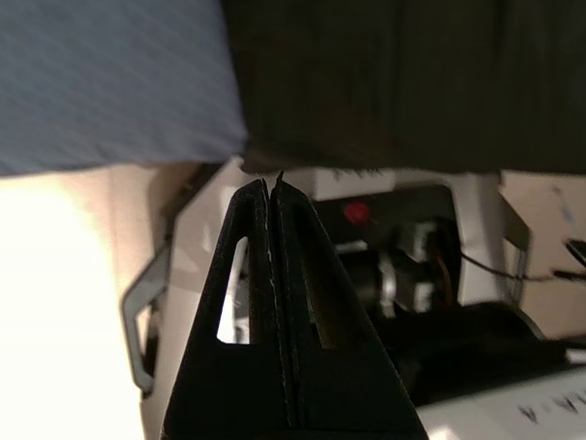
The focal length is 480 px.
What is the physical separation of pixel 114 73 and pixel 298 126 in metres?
0.089

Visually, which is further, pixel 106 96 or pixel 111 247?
pixel 111 247

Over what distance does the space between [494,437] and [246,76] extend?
10.82 inches

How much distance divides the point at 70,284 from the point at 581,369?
69.2cm

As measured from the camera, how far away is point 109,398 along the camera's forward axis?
877 millimetres

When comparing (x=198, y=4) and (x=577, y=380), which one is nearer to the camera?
(x=198, y=4)

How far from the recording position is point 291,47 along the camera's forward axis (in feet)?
0.637

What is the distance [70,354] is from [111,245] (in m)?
0.226

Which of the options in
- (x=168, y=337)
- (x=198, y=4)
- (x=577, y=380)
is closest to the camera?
(x=198, y=4)

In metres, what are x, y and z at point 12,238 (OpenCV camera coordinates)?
(-0.439, 0.030, 0.703)

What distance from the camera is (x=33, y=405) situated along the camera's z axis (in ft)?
2.715

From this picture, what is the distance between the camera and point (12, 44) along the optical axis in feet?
0.540

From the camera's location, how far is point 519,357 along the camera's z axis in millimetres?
401

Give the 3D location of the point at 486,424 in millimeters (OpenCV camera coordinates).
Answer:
(125, 133, 336)

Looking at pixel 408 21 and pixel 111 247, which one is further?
pixel 111 247

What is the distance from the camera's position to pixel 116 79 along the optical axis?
0.186 meters

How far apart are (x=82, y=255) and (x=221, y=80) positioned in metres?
0.641

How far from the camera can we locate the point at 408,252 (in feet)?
2.518

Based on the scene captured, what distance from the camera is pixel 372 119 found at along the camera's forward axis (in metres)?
0.240

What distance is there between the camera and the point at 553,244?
1.155 metres

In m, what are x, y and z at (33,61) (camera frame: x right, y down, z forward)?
(-0.099, -0.061, 0.171)

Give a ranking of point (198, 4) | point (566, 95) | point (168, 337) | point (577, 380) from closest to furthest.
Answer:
point (198, 4)
point (566, 95)
point (577, 380)
point (168, 337)

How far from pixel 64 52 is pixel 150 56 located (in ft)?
0.106
